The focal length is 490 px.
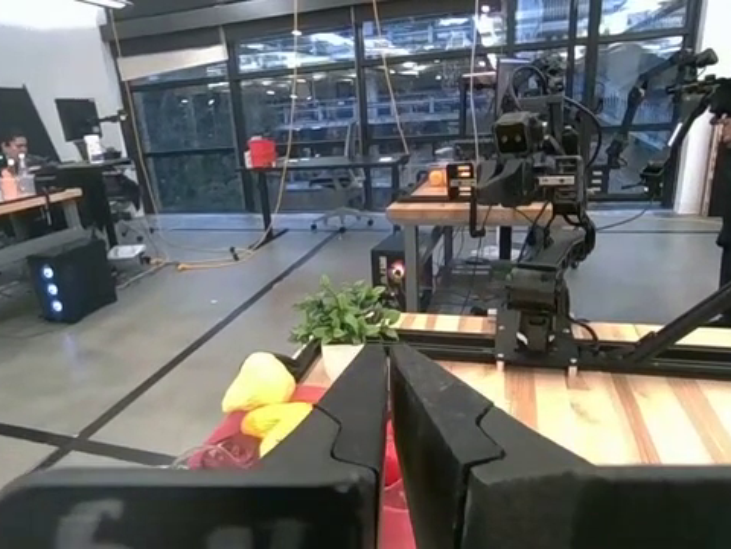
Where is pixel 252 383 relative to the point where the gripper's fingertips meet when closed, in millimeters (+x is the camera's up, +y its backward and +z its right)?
(-111, -478, -143)

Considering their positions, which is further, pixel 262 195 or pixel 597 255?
pixel 262 195

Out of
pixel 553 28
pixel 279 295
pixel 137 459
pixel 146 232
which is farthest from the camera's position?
pixel 146 232

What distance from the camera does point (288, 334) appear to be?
2.933 metres

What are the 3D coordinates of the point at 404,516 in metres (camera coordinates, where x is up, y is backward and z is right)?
(-0.217, -0.442, 0.034)

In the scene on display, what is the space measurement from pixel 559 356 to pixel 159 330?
2.857 m

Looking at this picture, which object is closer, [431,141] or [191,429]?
[191,429]

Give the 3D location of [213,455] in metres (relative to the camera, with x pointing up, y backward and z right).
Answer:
(-0.193, -0.516, -0.162)

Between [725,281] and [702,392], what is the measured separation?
2030mm

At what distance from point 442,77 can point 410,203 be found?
9.116ft

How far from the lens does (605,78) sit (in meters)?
4.299

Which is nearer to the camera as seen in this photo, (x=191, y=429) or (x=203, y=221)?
(x=191, y=429)

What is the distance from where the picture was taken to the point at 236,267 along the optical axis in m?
4.192

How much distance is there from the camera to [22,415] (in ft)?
7.412

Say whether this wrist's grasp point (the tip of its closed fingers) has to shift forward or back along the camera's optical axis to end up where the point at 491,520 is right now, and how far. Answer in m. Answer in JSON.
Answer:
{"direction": "back", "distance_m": 0.057}

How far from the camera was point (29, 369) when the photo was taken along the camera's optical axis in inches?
106.01

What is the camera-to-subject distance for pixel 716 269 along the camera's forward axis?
341.4 cm

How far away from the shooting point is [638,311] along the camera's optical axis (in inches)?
112.09

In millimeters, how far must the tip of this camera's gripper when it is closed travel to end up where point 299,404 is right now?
480

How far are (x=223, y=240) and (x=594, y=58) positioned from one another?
3.791m

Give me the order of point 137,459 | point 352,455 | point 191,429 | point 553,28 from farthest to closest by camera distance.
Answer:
point 553,28
point 191,429
point 137,459
point 352,455

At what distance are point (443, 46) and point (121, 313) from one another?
11.351ft

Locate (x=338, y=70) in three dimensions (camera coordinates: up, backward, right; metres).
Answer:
(1.909, -4.639, -0.258)

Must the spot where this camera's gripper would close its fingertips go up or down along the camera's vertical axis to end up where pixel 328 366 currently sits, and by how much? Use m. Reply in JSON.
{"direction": "down", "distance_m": 0.123}

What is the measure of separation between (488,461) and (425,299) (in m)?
2.669

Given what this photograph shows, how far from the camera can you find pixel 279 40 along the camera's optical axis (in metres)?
4.712

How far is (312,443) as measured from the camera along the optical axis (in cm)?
6.3
